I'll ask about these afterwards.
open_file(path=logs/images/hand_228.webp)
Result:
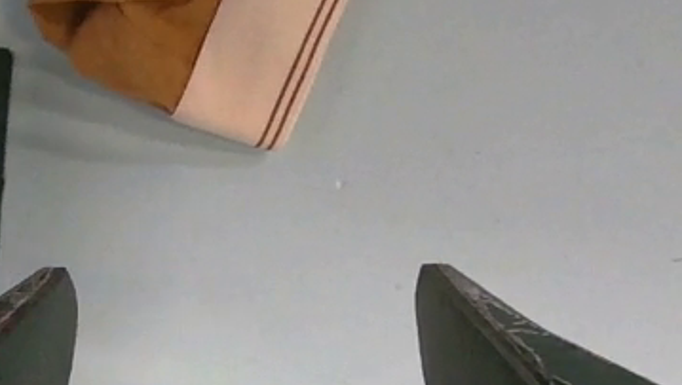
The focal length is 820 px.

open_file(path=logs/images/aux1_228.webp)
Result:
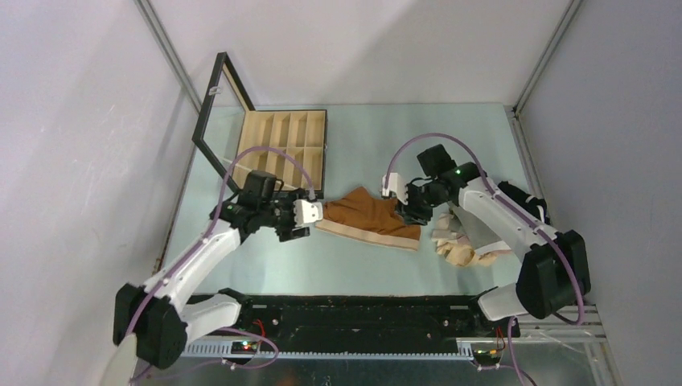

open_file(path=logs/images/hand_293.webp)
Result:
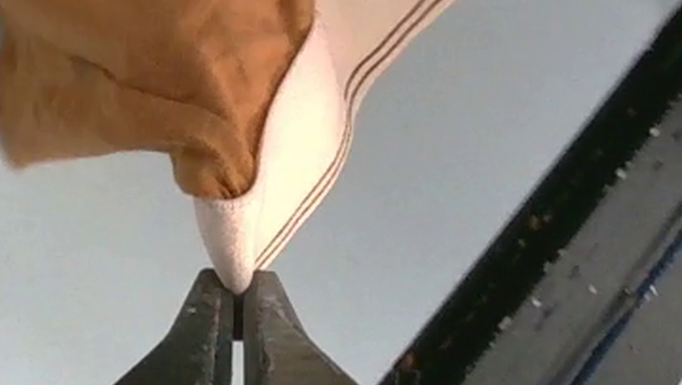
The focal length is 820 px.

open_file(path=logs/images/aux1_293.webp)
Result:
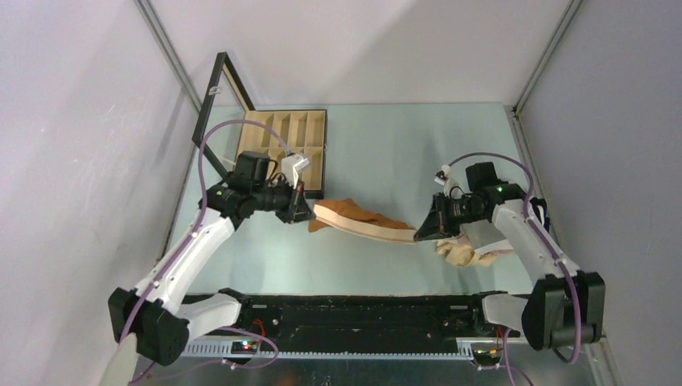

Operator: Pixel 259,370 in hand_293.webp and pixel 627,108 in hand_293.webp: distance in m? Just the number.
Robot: 0.386
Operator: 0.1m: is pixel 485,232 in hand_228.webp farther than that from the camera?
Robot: yes
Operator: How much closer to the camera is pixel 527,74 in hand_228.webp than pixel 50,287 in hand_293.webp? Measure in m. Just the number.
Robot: 0.041
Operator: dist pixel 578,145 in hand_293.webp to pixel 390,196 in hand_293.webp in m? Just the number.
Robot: 0.117
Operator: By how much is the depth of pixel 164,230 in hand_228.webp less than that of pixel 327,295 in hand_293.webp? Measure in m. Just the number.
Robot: 0.076
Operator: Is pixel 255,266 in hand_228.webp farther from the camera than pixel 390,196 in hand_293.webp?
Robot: no
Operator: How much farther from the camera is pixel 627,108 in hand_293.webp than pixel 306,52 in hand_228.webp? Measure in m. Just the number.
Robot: 0.190
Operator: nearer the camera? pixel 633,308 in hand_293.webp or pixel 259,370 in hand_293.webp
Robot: pixel 259,370 in hand_293.webp
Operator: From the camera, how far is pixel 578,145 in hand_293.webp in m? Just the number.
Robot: 0.425
